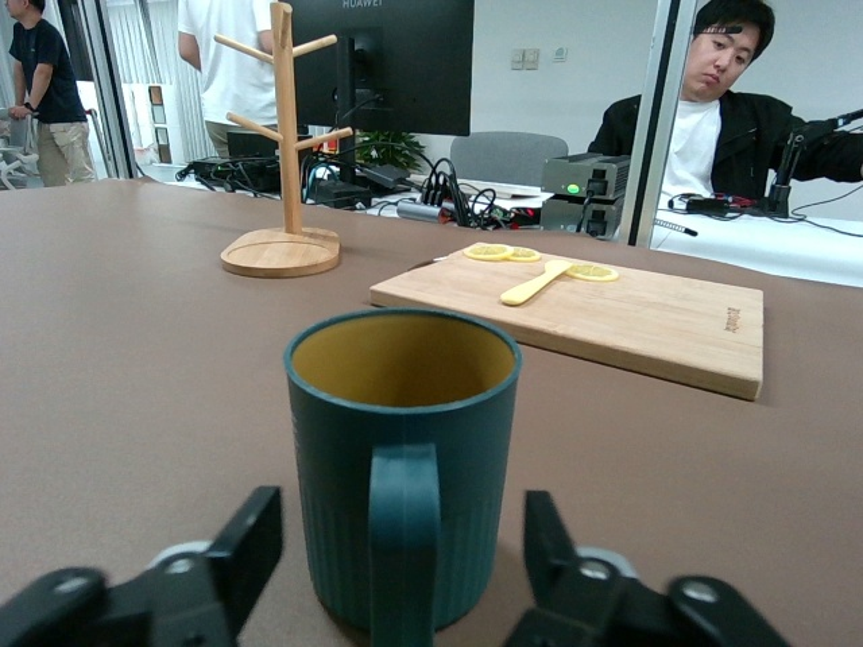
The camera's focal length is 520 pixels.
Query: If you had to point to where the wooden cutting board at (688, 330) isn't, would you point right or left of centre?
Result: left
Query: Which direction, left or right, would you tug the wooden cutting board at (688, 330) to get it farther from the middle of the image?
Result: right
